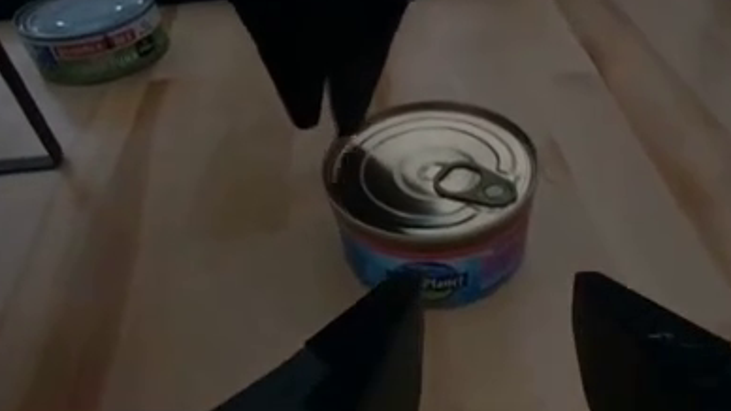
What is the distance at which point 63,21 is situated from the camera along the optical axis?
1.334 feet

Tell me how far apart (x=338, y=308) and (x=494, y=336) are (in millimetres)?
63

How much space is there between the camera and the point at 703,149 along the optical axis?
29.3 cm

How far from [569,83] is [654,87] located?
0.163ft

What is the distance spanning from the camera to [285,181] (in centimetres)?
31.4

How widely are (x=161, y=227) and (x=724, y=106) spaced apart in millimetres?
304

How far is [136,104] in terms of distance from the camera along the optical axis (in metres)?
0.387

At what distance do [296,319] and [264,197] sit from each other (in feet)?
0.262

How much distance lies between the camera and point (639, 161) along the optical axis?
29.3 cm

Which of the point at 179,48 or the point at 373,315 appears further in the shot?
the point at 179,48

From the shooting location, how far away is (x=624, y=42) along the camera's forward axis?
1.252 ft

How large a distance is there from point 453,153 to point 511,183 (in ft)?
0.088

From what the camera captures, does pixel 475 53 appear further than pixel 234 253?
Yes

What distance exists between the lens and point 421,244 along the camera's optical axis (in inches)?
8.56

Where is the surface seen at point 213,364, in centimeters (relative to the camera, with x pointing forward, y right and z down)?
(23.7, -5.5, 5.9)

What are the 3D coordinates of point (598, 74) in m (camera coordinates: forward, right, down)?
(0.356, 0.142, -0.080)

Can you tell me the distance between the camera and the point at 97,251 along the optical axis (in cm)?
29.3

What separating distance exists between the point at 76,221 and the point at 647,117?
11.66 inches

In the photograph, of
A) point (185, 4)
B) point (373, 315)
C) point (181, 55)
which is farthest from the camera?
point (185, 4)

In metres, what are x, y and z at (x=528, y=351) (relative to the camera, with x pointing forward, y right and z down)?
(0.222, 0.061, 0.054)

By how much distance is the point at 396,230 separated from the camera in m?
0.219

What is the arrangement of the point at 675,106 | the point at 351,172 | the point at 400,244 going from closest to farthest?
the point at 400,244 < the point at 351,172 < the point at 675,106

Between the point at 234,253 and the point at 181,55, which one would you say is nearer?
the point at 234,253
